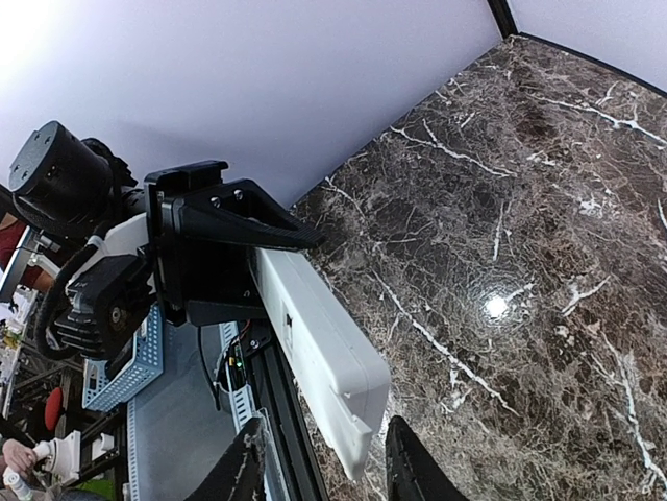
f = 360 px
The spot at pixel (598,179) is how far from the camera in millimeters? Digits only. -> 354
ok so the spot at pixel (451,354) and the spot at pixel (136,235), which one is further away from the camera in this shot -> spot at pixel (451,354)
From the camera, how far is the spot at pixel (581,96) in millimeters? Digits only. -> 419
Verify: the spot at pixel (616,192) has smaller depth from the camera than the spot at pixel (257,176). -> Yes.
